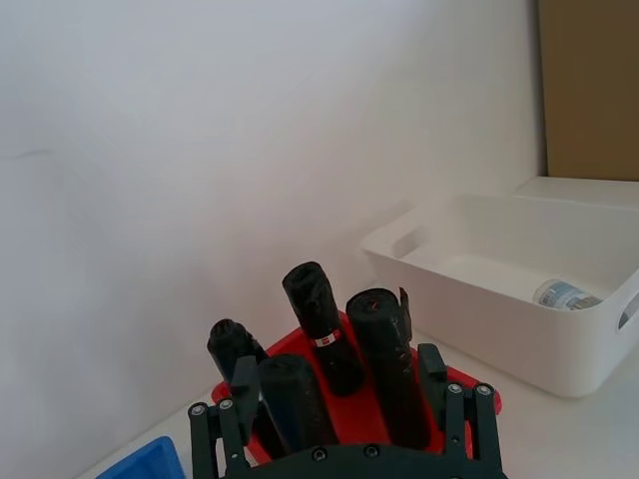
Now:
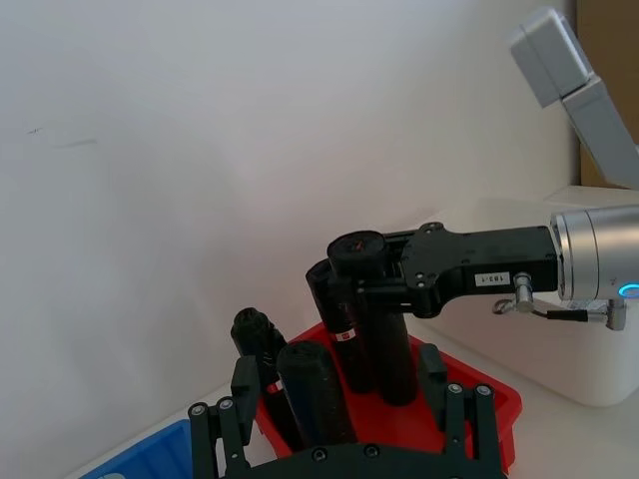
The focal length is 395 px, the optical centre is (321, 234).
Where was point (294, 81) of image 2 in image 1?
[261, 81]
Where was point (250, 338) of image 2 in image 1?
[228, 351]
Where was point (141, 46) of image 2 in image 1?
[97, 48]
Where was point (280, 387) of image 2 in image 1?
[261, 399]
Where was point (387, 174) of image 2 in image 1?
[360, 172]
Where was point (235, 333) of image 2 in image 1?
[212, 347]
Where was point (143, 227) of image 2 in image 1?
[109, 238]
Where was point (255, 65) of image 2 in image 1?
[220, 66]
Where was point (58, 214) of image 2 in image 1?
[14, 229]
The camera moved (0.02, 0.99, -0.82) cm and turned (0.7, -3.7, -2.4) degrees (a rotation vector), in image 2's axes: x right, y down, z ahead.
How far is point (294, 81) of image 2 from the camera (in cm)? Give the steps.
Match in image 1: (261, 81)
Lens distortion: small
Without the rotation = (261, 81) rotated by (-0.7, 3.7, 2.4) degrees = (293, 86)
Parallax in y = 86 - 81 = 5 px, too small to triangulate
Depth ~ 51.9 cm
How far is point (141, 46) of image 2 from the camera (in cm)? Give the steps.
Match in image 1: (97, 48)
Lens distortion: small
Without the rotation = (97, 48) rotated by (-0.7, 3.7, 2.4) degrees = (138, 51)
Parallax in y = 51 - 46 = 5 px, too small to triangulate
Depth ~ 42.7 cm
